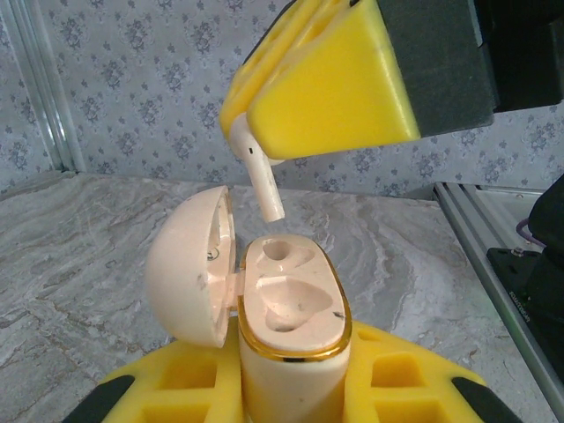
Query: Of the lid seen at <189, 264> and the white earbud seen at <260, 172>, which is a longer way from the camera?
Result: Of the lid seen at <189, 264> and the white earbud seen at <260, 172>, the more remote from the camera is the white earbud.
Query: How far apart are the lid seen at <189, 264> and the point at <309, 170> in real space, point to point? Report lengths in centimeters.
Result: The straight-line distance between the lid seen at <189, 264> and the point at <309, 170> is 59.5 centimeters.
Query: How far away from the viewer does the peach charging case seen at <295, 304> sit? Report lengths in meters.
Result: The z-distance from the camera to the peach charging case seen at <295, 304> is 0.070 meters.
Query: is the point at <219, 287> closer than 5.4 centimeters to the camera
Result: No.
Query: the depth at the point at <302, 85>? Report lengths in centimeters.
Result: Relative to the camera, the point at <302, 85> sits at a depth of 7.3 centimeters.
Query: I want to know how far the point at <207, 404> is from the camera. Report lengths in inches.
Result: The point at <207, 404> appears at a camera distance of 2.2 inches.
